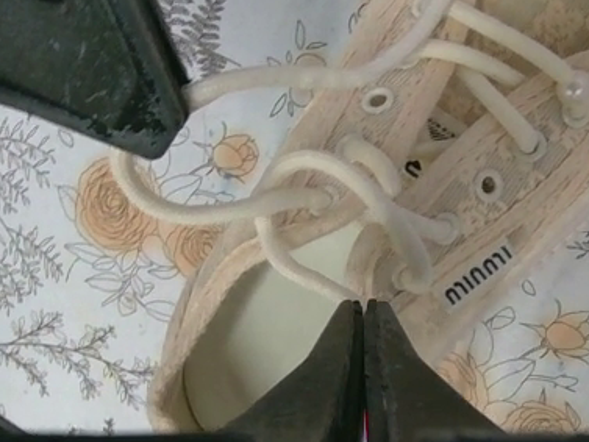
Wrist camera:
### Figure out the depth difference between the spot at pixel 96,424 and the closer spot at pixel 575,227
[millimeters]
109

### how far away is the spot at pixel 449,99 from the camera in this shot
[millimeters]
176

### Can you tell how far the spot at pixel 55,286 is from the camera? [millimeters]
301

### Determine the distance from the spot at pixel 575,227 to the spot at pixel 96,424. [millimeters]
216

